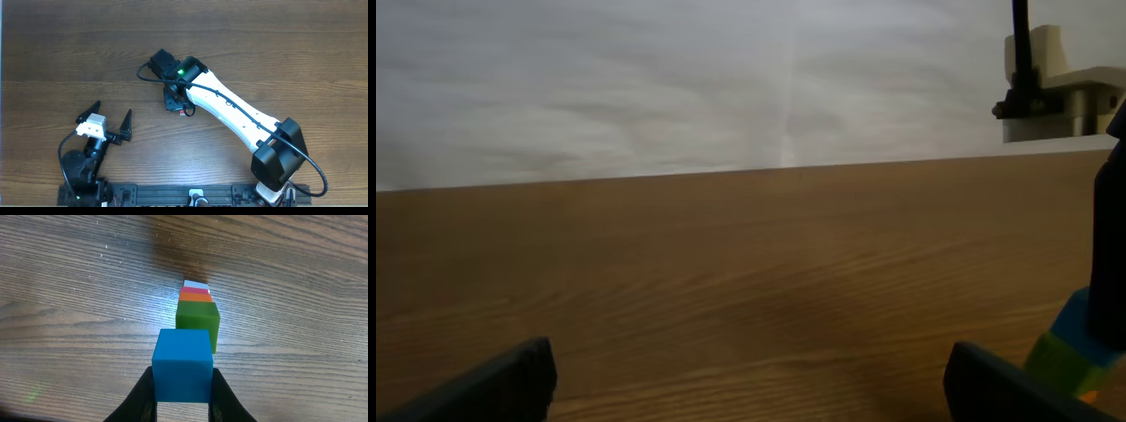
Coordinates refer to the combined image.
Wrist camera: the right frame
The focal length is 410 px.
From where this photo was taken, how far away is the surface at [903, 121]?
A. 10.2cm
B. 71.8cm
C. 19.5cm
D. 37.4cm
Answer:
B.
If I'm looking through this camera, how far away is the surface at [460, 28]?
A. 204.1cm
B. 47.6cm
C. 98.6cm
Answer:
B.
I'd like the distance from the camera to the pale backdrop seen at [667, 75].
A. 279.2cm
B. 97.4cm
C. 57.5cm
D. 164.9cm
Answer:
C.
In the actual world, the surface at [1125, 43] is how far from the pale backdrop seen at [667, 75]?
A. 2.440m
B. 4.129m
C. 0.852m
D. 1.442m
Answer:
C.
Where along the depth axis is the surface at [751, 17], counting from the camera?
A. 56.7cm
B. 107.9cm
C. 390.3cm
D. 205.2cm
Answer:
A.
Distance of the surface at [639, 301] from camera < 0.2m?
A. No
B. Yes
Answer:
A.
